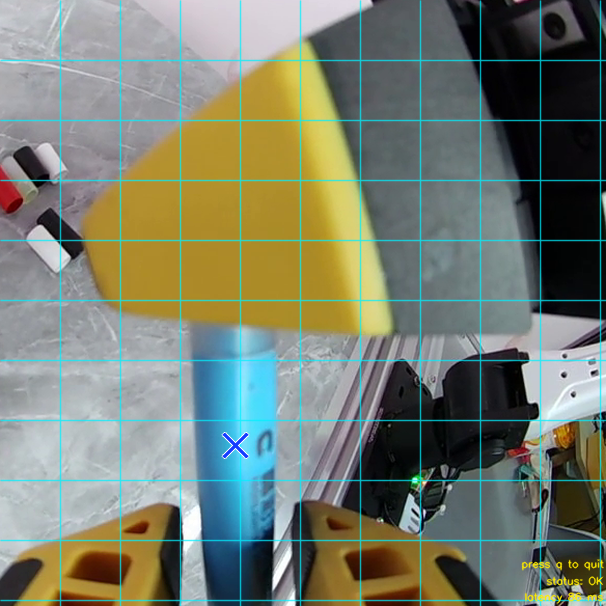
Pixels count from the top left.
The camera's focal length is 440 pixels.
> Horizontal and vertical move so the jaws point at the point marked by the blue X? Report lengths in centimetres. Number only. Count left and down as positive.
[0.4, -2.9]
